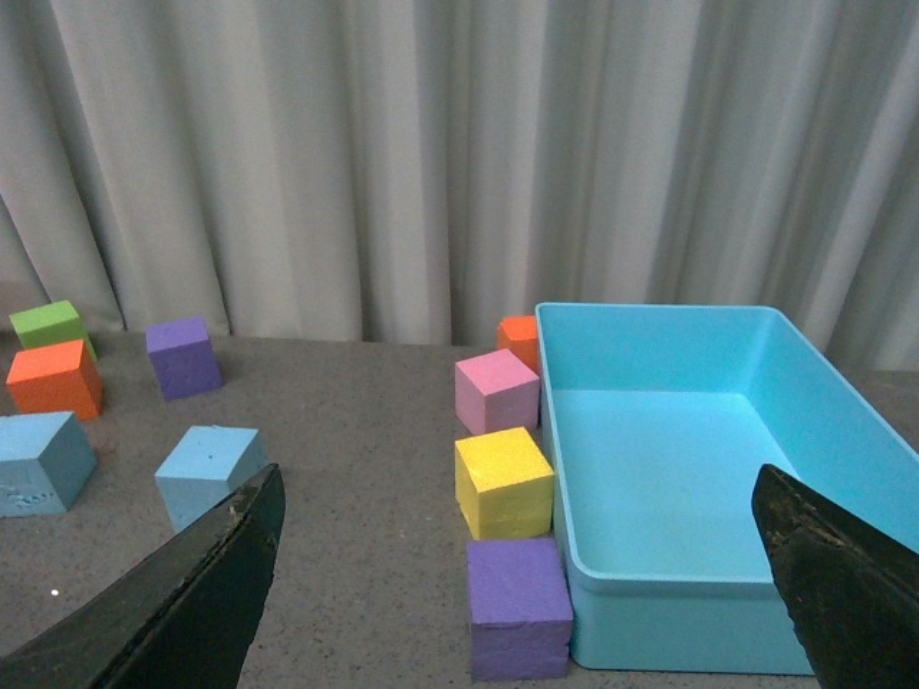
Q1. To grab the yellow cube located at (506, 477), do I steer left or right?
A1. Right.

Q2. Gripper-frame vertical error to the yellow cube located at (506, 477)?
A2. You'd move 21.7 cm down.

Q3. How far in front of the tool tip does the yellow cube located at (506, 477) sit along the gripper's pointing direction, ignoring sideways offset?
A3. Estimated 23.7 cm.

